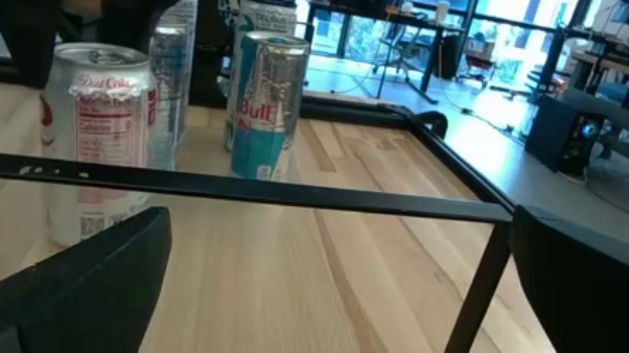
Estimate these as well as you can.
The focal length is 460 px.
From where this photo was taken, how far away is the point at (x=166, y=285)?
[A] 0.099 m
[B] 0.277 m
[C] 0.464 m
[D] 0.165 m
B
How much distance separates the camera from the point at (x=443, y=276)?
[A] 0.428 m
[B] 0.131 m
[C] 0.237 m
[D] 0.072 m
A
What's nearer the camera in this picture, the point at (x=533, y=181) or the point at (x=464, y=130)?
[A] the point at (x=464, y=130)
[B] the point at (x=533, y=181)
B
